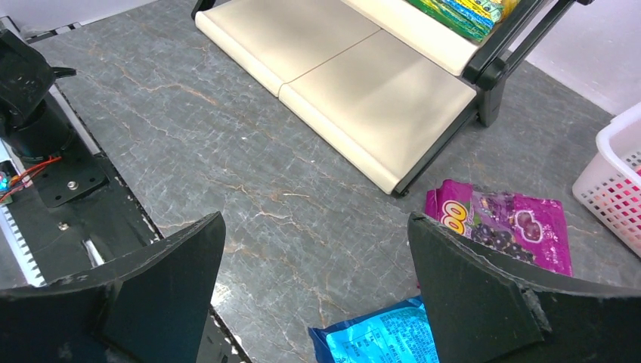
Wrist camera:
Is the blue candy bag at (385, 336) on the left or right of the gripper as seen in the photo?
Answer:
Right for the blue candy bag at (385, 336).
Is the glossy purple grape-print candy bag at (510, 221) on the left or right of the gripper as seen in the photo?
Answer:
Right for the glossy purple grape-print candy bag at (510, 221).
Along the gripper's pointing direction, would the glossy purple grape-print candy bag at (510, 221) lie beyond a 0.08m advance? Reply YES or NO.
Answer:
YES
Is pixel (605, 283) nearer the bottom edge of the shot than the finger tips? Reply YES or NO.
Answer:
YES.
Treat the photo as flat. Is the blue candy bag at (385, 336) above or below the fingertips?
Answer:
The blue candy bag at (385, 336) appears below the fingertips in the photo.
